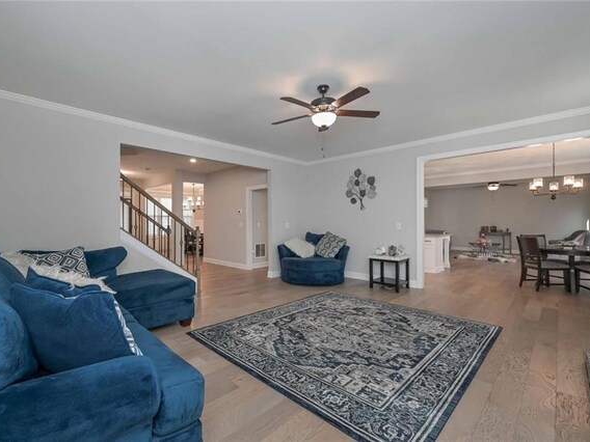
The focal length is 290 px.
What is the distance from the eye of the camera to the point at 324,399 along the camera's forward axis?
204cm

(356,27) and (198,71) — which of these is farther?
(198,71)

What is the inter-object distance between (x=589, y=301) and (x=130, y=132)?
23.9 feet

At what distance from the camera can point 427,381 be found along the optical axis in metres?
2.28

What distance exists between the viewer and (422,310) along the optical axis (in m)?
3.99

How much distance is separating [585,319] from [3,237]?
6984mm

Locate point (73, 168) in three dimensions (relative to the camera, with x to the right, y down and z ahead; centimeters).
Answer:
(-281, -67, 361)

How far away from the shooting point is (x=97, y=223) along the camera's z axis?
380cm

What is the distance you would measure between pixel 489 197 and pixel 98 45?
12.7 metres

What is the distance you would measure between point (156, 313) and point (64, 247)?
153 centimetres

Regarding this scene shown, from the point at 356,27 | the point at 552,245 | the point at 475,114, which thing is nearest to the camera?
the point at 356,27

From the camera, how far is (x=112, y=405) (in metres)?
1.18

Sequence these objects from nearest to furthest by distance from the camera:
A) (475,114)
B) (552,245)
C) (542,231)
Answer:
(475,114) < (552,245) < (542,231)

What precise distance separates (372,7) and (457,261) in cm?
829

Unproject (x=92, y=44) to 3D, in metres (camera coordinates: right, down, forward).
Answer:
(-1.65, -1.45, 2.33)

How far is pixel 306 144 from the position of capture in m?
5.43

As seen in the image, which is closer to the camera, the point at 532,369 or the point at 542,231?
the point at 532,369

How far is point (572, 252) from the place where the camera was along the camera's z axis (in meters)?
4.85

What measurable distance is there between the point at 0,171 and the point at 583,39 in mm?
5721

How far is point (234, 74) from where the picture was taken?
9.25 feet

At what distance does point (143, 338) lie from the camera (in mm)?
1928

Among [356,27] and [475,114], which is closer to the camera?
[356,27]

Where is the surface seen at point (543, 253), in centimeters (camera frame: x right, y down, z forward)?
(477, 63, 565)
